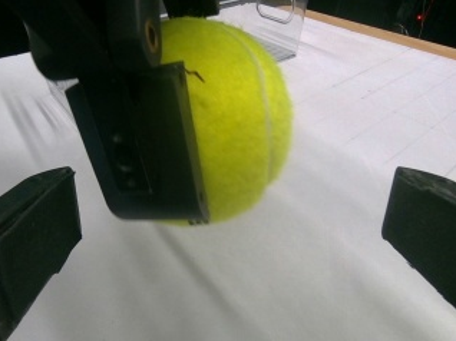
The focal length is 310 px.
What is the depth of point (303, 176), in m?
0.200
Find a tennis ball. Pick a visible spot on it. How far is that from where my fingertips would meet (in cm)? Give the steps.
Where the fingertips would meet: at (228, 192), depth ≈ 11.2 cm
Tennis ball: at (237, 90), depth ≈ 8.0 cm
Forward = object depth - fingertip depth = 8.0 - 11.2 = -3.2 cm
Right of the fingertips ≈ 0.0 cm
Down from the fingertips ≈ -2.8 cm
Total distance = √(forward² + right² + down²) = √((-3.2)² + 0.0² + (-2.8)²) = 4.3 cm
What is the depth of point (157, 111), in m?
0.068
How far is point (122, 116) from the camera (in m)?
0.065
